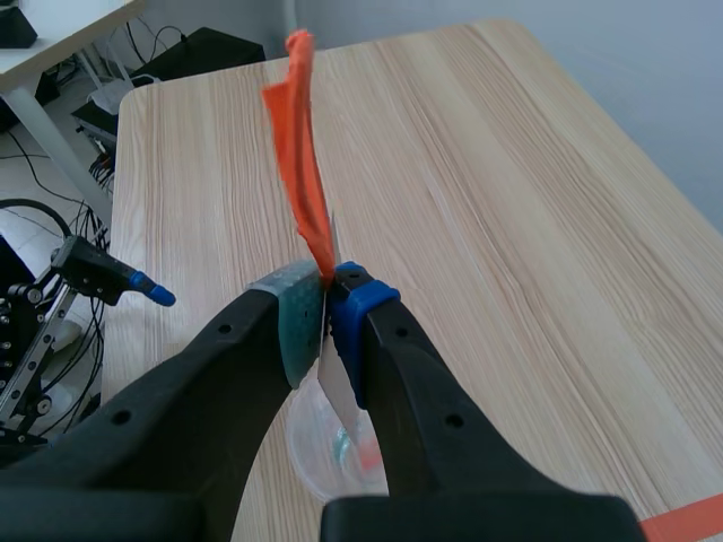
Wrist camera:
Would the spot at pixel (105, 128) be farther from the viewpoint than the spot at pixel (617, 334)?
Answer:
yes
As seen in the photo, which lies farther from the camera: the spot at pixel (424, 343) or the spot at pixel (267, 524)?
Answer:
the spot at pixel (267, 524)
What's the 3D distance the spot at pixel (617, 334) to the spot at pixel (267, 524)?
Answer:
about 32.8 cm
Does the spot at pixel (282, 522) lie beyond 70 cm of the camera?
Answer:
no
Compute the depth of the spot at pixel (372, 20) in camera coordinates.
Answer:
about 110.9 cm
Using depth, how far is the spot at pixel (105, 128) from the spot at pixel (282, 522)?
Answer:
about 103.9 cm
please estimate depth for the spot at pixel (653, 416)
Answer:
about 34.7 cm
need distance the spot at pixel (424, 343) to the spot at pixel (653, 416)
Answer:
about 35.4 cm
